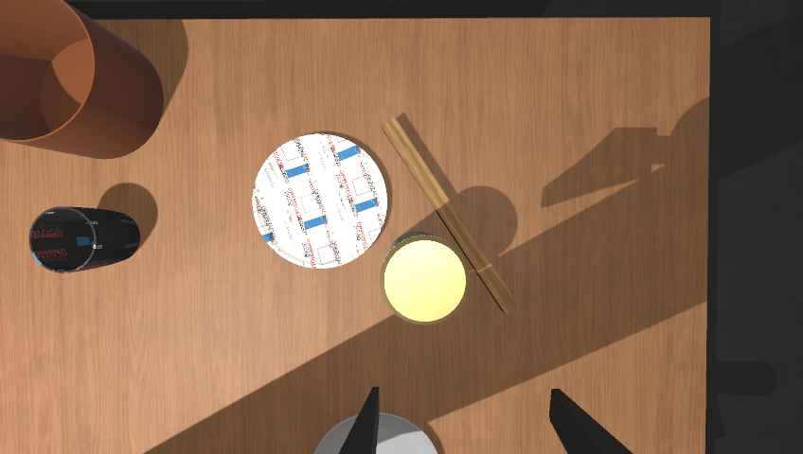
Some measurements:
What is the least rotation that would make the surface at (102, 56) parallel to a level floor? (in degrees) 90
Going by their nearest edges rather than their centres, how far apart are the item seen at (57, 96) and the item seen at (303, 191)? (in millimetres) 128
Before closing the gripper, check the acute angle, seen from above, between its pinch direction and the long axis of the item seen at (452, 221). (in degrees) 56
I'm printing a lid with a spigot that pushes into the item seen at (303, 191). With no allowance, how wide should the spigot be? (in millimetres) 139
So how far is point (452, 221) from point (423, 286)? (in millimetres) 112
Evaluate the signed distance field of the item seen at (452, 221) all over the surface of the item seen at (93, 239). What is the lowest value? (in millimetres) 292
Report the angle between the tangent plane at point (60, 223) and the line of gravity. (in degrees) 2
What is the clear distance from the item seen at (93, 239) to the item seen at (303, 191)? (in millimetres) 131
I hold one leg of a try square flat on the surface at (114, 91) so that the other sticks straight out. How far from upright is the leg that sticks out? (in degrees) 90
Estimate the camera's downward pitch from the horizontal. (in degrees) 89
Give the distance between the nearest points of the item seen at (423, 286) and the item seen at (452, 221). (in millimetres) 12
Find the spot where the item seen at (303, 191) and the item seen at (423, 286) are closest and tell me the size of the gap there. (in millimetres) 18
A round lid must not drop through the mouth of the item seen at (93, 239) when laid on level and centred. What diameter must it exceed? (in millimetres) 60
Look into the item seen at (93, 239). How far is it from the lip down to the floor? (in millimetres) 58
